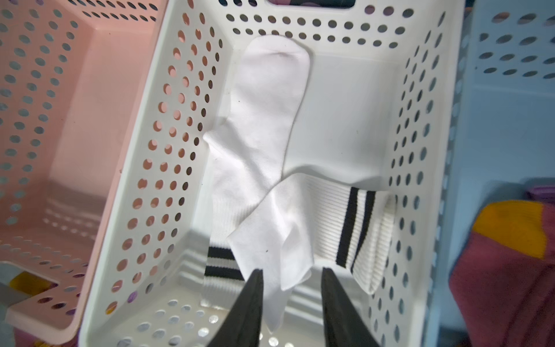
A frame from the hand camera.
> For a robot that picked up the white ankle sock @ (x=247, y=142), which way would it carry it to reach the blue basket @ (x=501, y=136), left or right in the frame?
right
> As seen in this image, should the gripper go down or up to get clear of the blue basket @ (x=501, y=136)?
down
